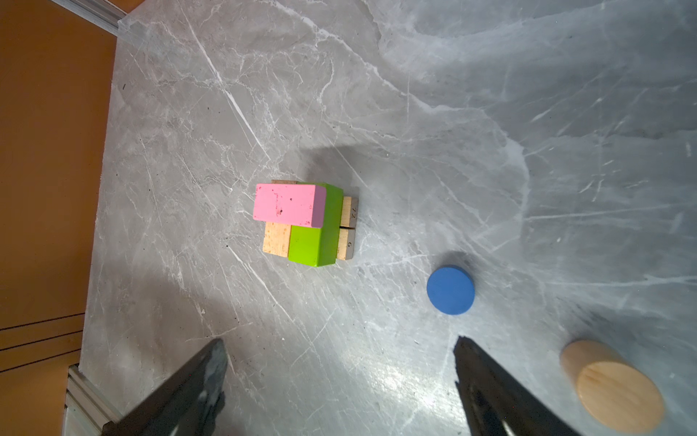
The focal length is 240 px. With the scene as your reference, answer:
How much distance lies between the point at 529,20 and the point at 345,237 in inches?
7.71

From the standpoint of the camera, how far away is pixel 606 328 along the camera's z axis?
0.139 meters

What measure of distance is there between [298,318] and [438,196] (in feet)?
0.559

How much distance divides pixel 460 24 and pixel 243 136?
249mm

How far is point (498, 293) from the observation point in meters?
0.165

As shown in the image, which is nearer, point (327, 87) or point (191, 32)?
point (327, 87)

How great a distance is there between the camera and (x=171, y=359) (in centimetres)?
34.4

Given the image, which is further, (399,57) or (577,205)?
(399,57)

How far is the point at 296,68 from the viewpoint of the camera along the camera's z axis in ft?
0.888

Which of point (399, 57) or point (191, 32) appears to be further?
point (191, 32)

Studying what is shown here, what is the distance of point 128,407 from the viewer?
392mm

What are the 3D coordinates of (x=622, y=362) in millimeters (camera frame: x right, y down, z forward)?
(137, 69, 119)

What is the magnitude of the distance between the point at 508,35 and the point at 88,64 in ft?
2.484

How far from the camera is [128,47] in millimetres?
502

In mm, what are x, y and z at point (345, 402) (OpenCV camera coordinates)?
(4, 156, 213)

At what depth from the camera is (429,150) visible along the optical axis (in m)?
0.194

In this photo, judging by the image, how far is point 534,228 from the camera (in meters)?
0.158

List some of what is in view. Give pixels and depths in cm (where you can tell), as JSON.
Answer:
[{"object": "tan cylinder", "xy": [614, 389], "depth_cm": 11.6}, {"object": "orange wall", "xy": [45, 151]}, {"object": "blue cylinder", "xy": [450, 290], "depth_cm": 16.5}]
